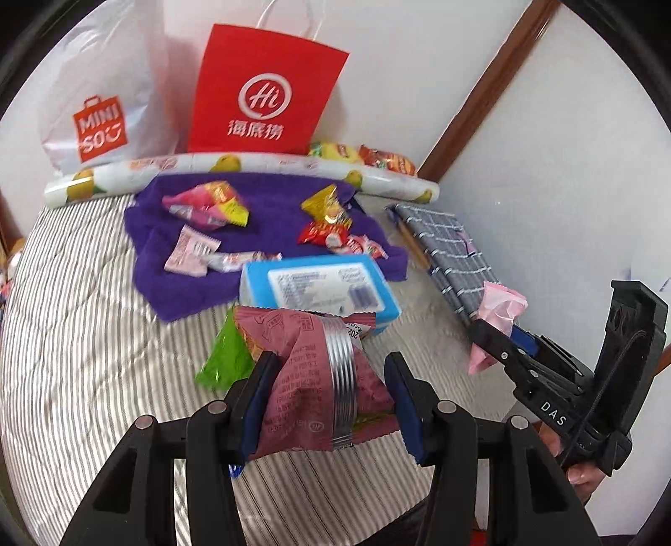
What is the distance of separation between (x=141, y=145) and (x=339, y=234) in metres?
0.342

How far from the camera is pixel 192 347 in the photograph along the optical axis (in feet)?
0.741

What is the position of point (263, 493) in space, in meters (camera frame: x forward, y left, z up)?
(0.171, 0.059, -0.176)

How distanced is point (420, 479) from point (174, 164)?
527 millimetres

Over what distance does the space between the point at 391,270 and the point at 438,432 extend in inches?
13.00

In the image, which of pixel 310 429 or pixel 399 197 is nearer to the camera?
pixel 310 429

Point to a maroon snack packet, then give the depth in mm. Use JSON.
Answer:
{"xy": [310, 378], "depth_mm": 89}

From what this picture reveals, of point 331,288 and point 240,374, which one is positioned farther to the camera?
point 331,288

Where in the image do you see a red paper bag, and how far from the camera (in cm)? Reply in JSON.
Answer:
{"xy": [264, 88], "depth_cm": 29.9}

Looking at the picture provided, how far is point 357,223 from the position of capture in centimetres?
42.5

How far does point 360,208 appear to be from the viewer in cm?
43.1

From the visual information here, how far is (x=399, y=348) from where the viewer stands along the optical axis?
1.055 ft

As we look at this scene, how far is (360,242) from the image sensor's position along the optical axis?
1.207ft

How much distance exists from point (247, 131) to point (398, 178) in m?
0.350

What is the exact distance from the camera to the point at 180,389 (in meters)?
0.196

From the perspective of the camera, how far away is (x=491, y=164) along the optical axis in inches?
22.23

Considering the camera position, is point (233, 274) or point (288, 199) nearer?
point (233, 274)

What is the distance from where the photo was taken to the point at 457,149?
2.087 ft

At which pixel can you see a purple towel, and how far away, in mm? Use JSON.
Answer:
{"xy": [268, 210], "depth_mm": 380}

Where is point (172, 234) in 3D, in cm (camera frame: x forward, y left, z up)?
(26.0, 18.8, 6.9)
